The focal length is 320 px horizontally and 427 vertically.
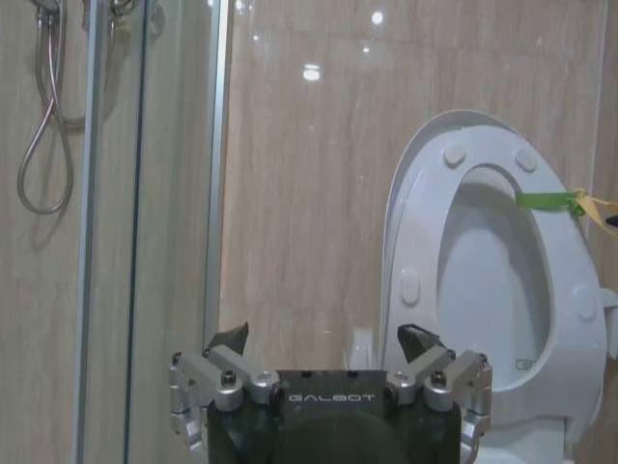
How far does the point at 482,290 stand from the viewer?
625mm

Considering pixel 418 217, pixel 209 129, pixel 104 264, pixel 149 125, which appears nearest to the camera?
pixel 104 264

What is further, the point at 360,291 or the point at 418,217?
the point at 360,291

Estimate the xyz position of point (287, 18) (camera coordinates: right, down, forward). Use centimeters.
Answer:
(-6.4, -46.7, 90.8)

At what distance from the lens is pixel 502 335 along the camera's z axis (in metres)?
0.61

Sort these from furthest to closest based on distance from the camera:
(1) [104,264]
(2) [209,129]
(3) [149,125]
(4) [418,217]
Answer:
(2) [209,129] → (4) [418,217] → (3) [149,125] → (1) [104,264]

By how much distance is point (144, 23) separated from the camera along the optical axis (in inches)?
19.86

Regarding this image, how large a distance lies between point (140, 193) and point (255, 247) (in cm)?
42.4

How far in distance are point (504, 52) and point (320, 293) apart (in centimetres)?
74.8

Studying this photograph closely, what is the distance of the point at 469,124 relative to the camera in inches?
27.08

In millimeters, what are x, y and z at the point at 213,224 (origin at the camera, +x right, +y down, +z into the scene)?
(-253, -18, 831)

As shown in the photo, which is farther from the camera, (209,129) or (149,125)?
(209,129)

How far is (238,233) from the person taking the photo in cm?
88.3

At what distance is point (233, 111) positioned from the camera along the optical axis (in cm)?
90.1

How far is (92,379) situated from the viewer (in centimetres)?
41.0

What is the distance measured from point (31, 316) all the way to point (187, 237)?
552 millimetres

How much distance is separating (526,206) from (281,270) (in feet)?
1.92

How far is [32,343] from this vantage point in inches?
34.79

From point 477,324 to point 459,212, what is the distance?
0.567 feet

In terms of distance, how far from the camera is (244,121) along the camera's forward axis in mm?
899

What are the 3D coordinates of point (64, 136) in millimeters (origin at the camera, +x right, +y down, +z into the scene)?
(-699, -207, 894)

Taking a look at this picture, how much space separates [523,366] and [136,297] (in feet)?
2.26

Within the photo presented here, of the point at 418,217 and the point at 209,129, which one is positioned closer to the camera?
the point at 418,217
